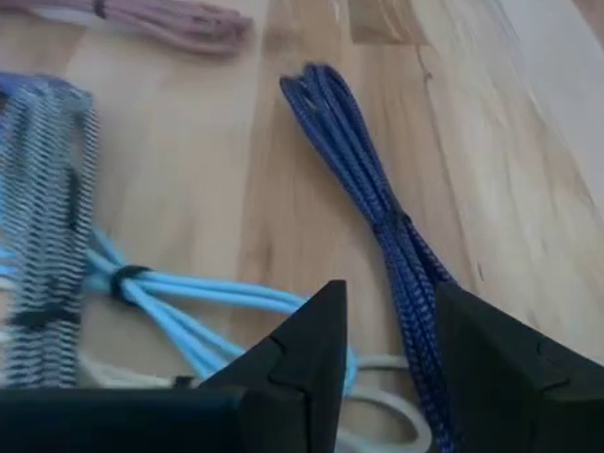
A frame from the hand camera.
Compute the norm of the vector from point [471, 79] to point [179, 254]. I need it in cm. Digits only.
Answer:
15.1
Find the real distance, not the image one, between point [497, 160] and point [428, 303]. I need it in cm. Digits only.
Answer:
7.7
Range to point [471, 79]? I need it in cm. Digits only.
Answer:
19.9
